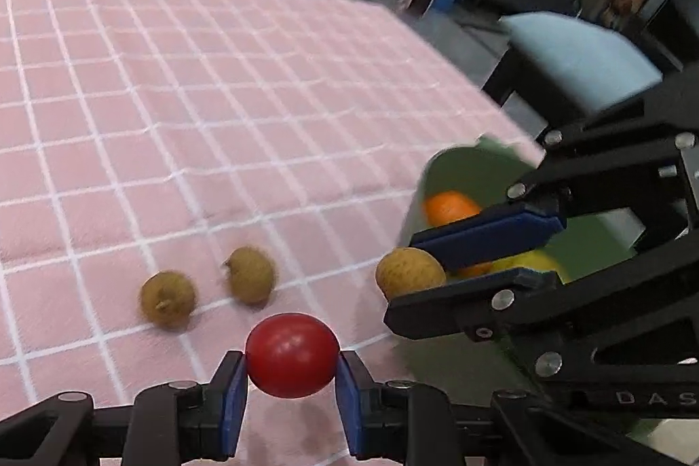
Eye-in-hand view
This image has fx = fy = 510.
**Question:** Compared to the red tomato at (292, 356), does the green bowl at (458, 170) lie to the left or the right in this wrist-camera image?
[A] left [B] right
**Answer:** [B]

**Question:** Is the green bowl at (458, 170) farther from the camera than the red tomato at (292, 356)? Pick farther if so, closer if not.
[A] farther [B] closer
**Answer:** [A]

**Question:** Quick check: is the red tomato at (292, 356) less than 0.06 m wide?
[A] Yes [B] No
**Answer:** [A]

